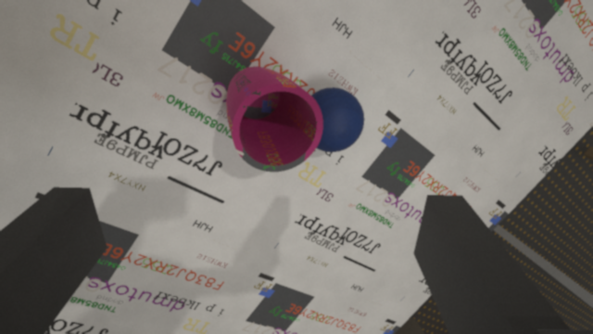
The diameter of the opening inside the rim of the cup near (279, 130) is 4 cm.
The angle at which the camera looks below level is 59 deg.
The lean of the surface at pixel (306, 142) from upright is 1 deg.
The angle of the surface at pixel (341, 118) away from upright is 67 deg.
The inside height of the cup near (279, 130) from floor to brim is 6 cm.
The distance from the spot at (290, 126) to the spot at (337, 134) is 3 cm.
